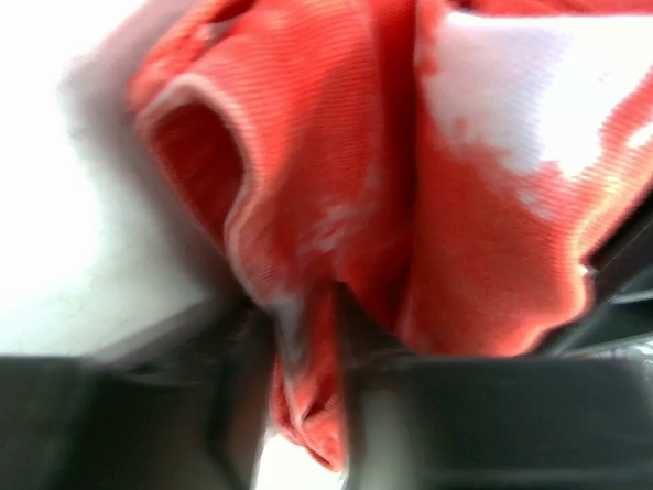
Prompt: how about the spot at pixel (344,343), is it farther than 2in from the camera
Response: Yes

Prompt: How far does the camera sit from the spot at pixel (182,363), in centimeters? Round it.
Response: Approx. 8cm

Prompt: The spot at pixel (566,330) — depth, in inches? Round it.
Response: Approx. 5in

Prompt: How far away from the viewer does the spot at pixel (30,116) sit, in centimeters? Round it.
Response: Approx. 7cm

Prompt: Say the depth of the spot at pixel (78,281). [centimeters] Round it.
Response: Approx. 8cm

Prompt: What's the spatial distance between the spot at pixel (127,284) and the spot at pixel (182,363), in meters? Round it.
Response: Approx. 0.03m

